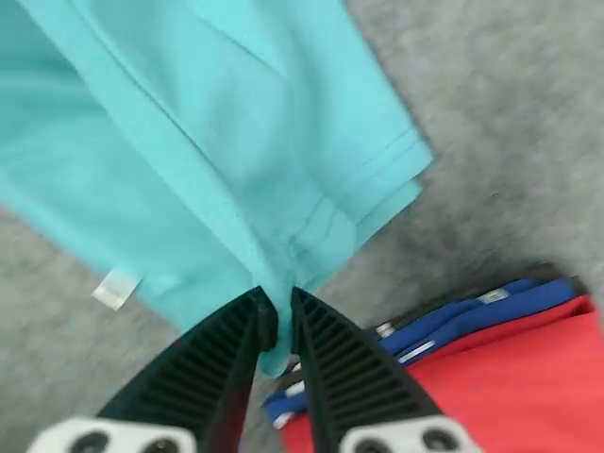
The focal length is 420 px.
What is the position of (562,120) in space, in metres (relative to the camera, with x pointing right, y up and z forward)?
(0.138, 0.059, 0.234)

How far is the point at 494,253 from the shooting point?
0.806 feet

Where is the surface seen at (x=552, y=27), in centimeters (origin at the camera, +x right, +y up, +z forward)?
(12.5, 10.3, 22.0)

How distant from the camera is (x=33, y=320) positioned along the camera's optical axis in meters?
0.208

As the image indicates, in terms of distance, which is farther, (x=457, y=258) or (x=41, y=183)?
(x=457, y=258)

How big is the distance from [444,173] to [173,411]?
18.7cm

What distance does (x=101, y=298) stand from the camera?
212 millimetres

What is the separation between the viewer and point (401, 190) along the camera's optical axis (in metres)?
0.213

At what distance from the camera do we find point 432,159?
0.224m

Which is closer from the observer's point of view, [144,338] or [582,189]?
[144,338]

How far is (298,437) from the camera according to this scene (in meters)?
0.205

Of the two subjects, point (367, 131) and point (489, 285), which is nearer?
point (367, 131)

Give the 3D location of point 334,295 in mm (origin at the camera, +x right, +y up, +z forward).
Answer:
(13, -38, 234)

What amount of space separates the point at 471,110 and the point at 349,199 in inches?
3.21

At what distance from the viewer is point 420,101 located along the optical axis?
216 mm

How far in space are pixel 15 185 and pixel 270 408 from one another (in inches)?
6.30

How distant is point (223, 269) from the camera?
20.5 cm

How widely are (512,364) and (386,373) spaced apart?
0.147 metres

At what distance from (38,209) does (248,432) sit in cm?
16.4

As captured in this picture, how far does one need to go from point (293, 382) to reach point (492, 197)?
0.150m

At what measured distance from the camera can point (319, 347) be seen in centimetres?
10.5

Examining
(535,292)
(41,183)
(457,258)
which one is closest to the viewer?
(41,183)

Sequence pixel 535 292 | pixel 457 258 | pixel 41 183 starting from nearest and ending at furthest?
pixel 41 183
pixel 535 292
pixel 457 258
